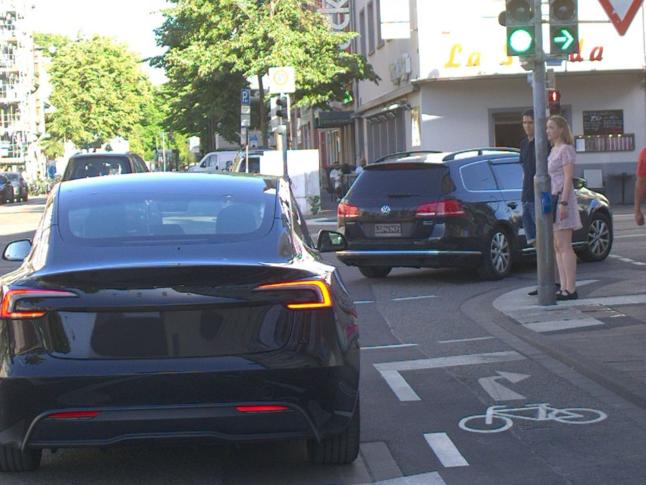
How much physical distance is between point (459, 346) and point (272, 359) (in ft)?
21.0

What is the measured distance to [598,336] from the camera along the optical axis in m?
14.6

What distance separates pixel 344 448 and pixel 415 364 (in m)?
4.90

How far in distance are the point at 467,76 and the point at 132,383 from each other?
3710 cm

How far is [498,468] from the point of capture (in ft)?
30.1

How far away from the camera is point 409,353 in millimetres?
14118

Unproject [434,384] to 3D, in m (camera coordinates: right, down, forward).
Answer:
(0.73, 0.91, 12.26)

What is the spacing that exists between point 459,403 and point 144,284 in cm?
353

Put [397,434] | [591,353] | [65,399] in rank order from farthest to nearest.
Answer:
[591,353]
[397,434]
[65,399]

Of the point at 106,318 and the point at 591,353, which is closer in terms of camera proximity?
the point at 106,318

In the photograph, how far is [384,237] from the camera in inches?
807

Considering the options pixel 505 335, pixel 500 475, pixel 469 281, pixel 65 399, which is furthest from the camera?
pixel 469 281

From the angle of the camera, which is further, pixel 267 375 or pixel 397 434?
pixel 397 434

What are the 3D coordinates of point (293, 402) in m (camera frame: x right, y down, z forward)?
(-0.13, 0.70, 8.24)

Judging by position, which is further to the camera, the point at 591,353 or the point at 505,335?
the point at 505,335

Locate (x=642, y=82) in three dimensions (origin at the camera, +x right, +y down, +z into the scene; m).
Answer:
(7.89, -3.93, 46.42)

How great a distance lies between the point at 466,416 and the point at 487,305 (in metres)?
7.45

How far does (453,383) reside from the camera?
12.2 m

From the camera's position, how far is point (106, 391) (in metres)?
8.10

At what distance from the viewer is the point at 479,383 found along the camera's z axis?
12.1 meters

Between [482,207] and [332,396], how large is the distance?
12.3 meters

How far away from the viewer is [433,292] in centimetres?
1980

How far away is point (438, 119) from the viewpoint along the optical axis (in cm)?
4629
